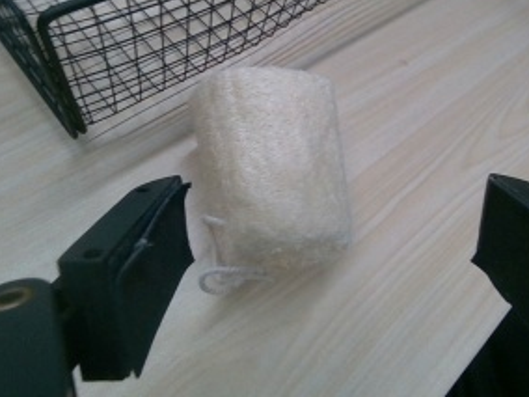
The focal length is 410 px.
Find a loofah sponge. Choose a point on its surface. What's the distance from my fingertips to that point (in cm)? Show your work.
Where the fingertips would meet: pixel (329, 200), depth: about 11.4 cm
Loofah sponge: pixel (265, 116), depth: about 15.6 cm
Ahead = object depth - fingertip depth = 15.6 - 11.4 = 4.2 cm
Right of the fingertips: about -2.1 cm
Down from the fingertips: about -2.9 cm
Straight-line distance = sqrt(ahead^2 + right^2 + down^2) = sqrt(4.2^2 + (-2.1)^2 + (-2.9)^2) = 5.5 cm
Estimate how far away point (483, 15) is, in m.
0.327
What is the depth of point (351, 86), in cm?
25.8
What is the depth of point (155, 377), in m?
0.165
